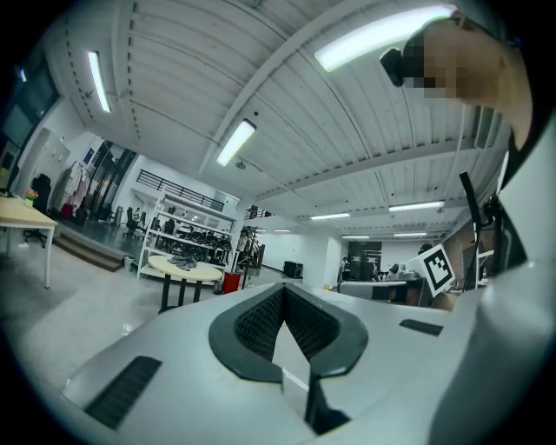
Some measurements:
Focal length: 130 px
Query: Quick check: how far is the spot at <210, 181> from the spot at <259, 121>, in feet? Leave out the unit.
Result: 7.8
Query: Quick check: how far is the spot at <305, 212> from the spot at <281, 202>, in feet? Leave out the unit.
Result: 3.3
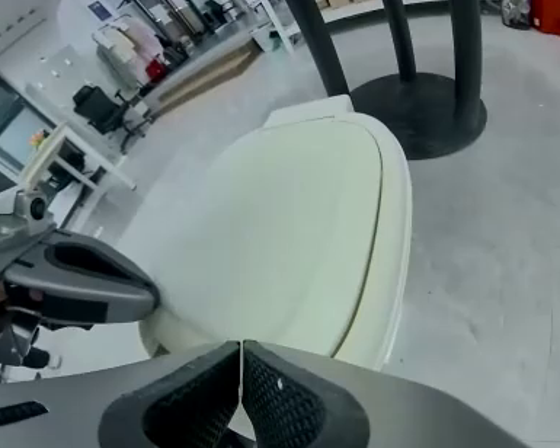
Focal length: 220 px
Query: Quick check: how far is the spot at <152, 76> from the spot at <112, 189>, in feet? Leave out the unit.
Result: 9.6
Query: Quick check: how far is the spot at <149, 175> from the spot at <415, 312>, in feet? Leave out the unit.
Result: 6.1
